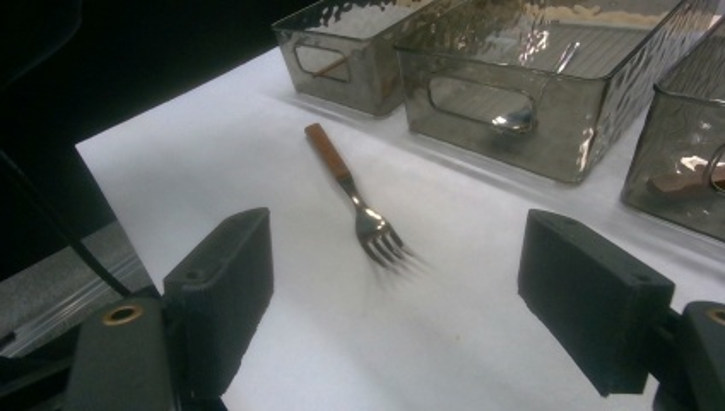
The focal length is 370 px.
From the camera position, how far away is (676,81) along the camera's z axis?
194mm

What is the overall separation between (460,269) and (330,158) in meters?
0.146

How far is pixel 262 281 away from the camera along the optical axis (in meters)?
0.091

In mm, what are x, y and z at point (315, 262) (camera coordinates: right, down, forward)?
(-31, 38, 246)

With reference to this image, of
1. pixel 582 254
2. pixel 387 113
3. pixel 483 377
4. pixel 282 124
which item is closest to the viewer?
pixel 582 254

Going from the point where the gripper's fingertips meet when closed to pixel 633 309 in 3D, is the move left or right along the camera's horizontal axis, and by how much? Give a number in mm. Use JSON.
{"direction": "right", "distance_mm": 40}

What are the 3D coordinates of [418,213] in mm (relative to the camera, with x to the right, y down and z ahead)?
(39, 5, 259)

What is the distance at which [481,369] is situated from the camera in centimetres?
17.6

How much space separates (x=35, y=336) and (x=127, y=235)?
1.156 m

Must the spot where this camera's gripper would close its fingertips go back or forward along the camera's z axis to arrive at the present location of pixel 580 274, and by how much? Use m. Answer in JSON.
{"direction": "back", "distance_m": 0.034}

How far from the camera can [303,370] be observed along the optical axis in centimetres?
19.4

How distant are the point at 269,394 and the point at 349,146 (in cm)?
21.4

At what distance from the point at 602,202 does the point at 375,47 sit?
20.8cm

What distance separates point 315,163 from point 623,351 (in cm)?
28.2

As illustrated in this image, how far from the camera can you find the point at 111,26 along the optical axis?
0.949 meters

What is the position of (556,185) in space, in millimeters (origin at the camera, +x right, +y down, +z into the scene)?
(131, -13, 250)

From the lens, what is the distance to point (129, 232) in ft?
1.024

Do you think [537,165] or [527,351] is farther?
[537,165]

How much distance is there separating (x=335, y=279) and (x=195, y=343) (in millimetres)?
169

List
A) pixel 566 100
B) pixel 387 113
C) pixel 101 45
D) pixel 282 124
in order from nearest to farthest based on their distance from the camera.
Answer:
pixel 566 100 < pixel 387 113 < pixel 282 124 < pixel 101 45

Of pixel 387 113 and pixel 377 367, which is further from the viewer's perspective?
pixel 387 113

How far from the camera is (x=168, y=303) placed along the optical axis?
0.064m

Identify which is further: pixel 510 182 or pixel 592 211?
pixel 510 182

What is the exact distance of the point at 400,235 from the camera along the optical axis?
24.8 cm

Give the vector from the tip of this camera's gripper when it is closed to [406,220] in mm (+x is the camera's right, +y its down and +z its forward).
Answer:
(21, 3, 144)

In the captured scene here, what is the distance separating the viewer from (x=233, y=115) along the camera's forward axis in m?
0.433

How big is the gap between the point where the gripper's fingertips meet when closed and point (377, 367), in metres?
0.106
